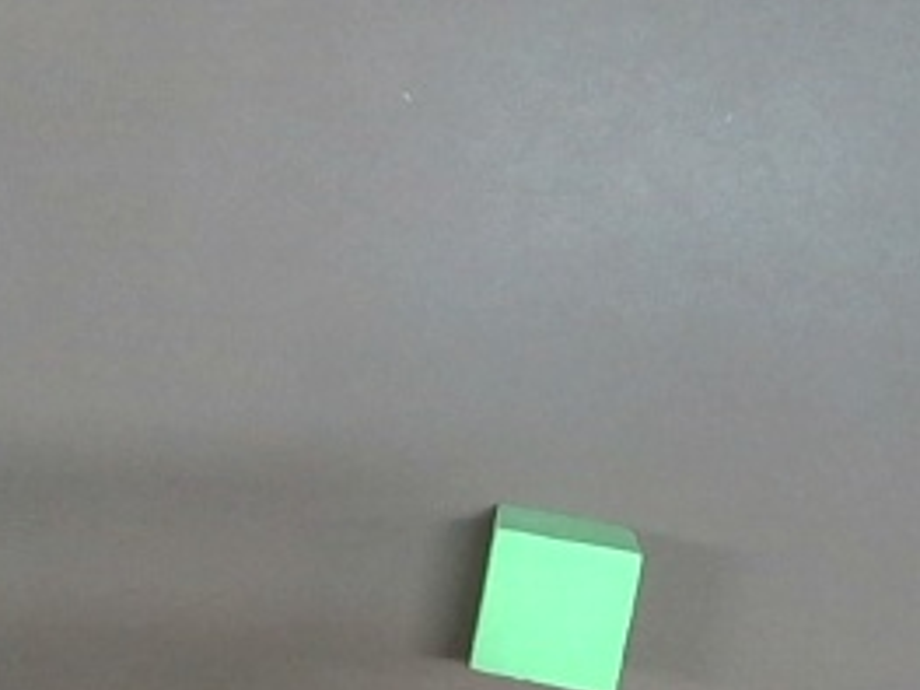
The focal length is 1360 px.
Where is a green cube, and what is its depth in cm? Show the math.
Location: (564, 572)
Endpoints: (541, 681), (573, 519)
Size in pixels = sqrt((573 - 541)**2 + (681 - 519)**2) = 165 px
Real size ~ 6.7 cm
Distance = focal length * real size / size in pixels = 1360 * 6.7 / 165 = 55.2 cm
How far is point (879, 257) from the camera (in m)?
0.580
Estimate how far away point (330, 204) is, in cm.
58.4
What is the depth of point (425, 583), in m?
0.600
